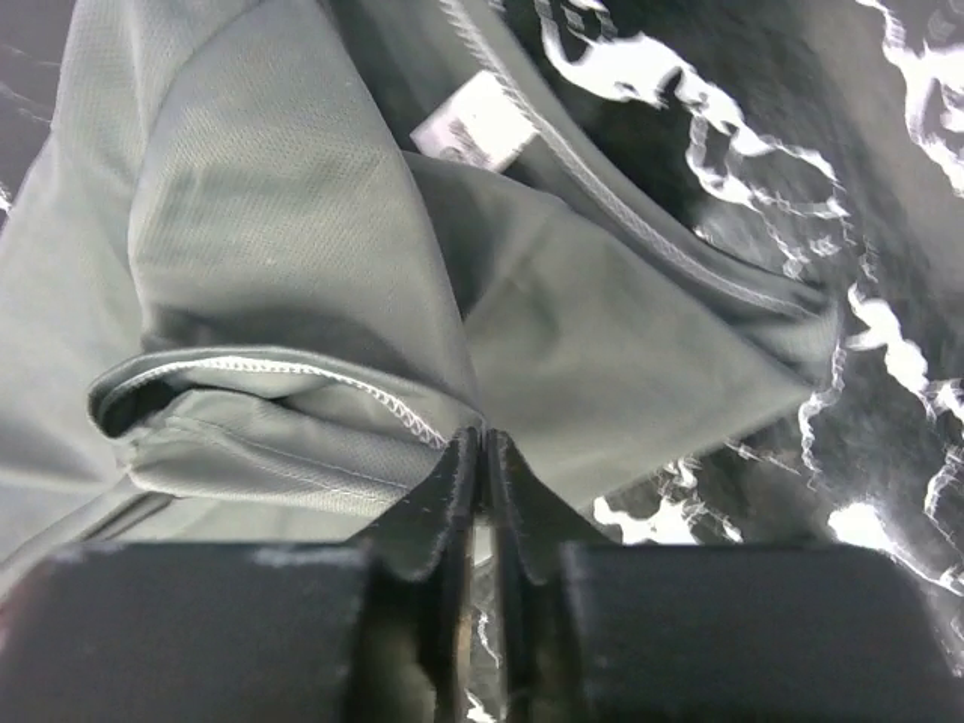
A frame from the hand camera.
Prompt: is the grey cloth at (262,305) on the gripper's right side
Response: No.

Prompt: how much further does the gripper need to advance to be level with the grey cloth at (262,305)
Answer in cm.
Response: 5 cm.

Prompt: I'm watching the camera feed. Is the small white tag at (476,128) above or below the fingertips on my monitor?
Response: Above.

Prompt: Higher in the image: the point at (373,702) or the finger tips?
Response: The finger tips.

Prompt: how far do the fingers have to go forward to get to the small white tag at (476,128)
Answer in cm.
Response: 8 cm.

